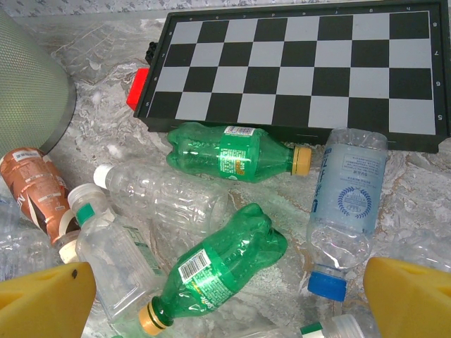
Project the fingertip-to-blue cap @ (x=329, y=286) vector onto the approach axis: how long is it?
approximately 10.3 centimetres
Work out how the tool tip must move in its own frame to touch the black-and-white checkerboard @ (x=361, y=67).
15.2 centimetres right, 4.5 centimetres up, 25.7 centimetres forward
Find the gripper-frame vertical offset from the pointing axis to the blue cap @ (x=329, y=286).
12.3 centimetres down
What forward distance along the gripper's axis separates the fingertips from the green bottle @ (x=234, y=153)?
approximately 19.6 centimetres
Is the blue cap @ (x=329, y=286) to the gripper's left or to its right?
right
